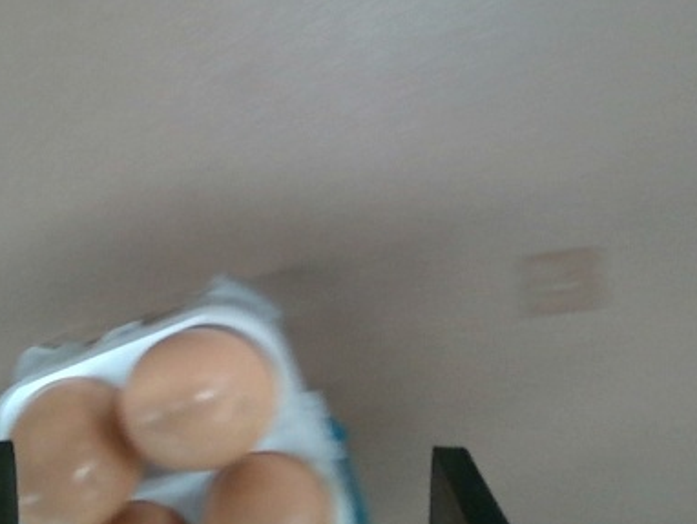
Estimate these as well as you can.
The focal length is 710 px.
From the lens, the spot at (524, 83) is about 24.8 cm away.
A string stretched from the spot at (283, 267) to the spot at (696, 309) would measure 15.0 cm.
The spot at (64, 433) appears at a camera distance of 19.9 cm.
